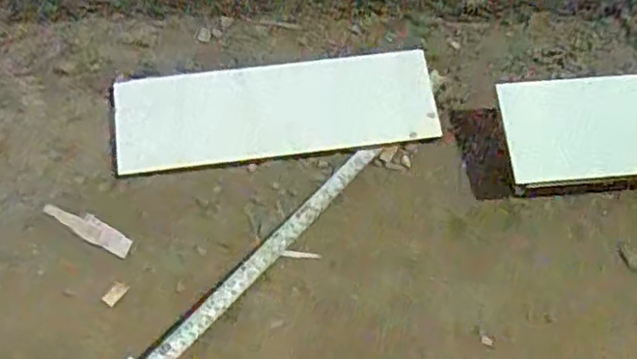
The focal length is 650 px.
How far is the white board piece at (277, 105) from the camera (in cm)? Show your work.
Edges: (114, 129), (432, 91)
Actual size ≈ 31.1 cm
Apparent size = √((432 - 114)² + (129 - 91)²) = 320 px
Depth = focal length · actual size / apparent size = 650 · 31.1 / 320 = 63.2 cm
